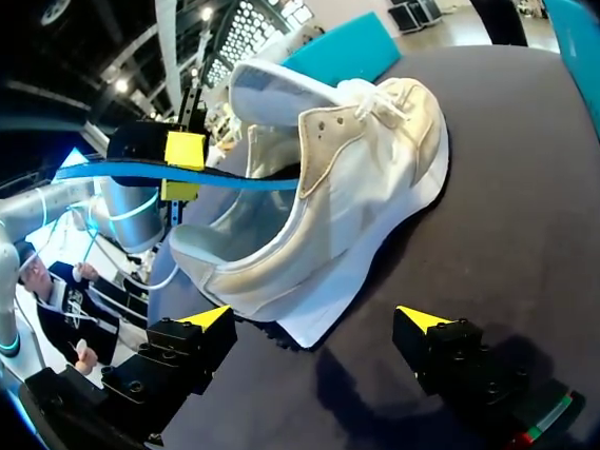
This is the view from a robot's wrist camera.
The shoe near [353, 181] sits 12.8 cm from the camera.
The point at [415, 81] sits 17.0 cm from the camera.
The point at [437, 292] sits 12.0 cm from the camera.
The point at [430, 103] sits 15.7 cm from the camera.
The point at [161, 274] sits 55.6 cm from the camera.
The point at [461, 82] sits 20.9 cm from the camera.
